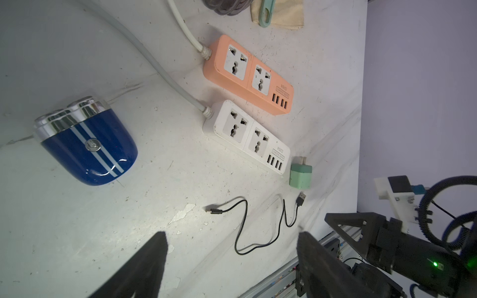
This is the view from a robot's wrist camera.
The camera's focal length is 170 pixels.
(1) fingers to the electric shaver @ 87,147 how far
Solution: 0.144 metres
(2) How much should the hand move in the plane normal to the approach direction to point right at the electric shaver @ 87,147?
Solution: left: 0.126 metres / up: 0.023 metres
